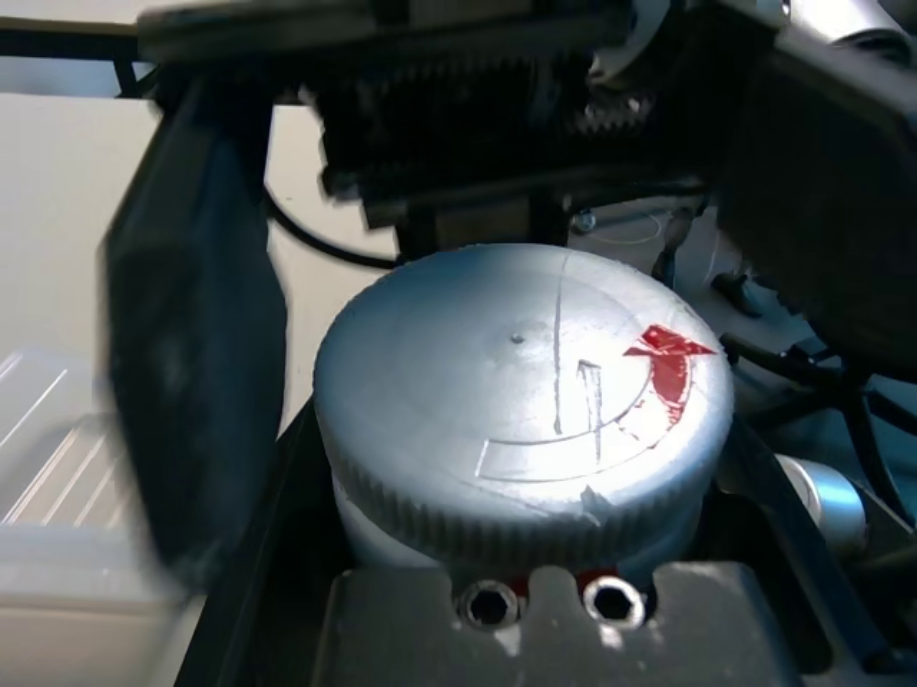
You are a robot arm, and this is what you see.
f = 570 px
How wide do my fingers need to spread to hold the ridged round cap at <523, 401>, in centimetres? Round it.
That'd be about 6 centimeters.

